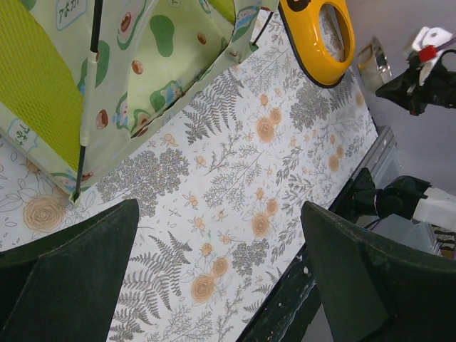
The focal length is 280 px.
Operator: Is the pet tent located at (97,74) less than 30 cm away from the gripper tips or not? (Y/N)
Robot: Y.
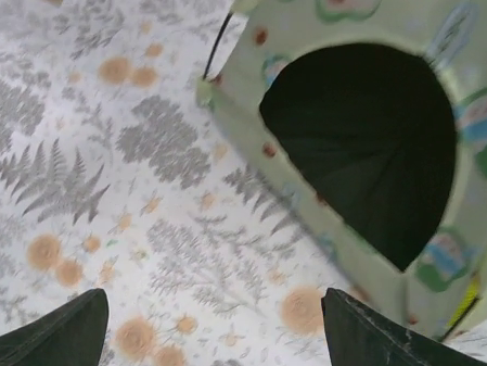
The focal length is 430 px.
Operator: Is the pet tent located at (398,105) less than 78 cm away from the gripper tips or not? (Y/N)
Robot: Y.
